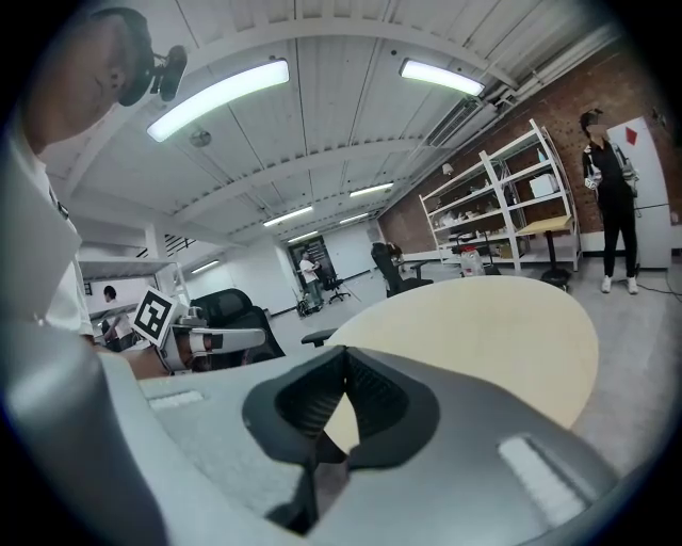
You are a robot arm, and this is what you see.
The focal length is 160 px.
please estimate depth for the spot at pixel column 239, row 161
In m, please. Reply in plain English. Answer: Roughly 1.73 metres from the viewpoint.
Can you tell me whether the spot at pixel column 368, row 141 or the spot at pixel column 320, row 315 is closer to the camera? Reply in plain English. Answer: The spot at pixel column 368, row 141 is closer to the camera.
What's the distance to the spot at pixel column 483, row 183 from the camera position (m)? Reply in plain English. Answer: Looks like 2.26 metres.
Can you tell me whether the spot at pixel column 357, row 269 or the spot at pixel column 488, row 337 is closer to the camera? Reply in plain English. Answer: I'd say the spot at pixel column 488, row 337.
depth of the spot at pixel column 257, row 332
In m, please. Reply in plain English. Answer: The camera is 0.20 metres from the spot at pixel column 257, row 332.
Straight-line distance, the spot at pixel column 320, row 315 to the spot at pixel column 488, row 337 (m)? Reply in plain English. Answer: My estimate is 3.63 metres.
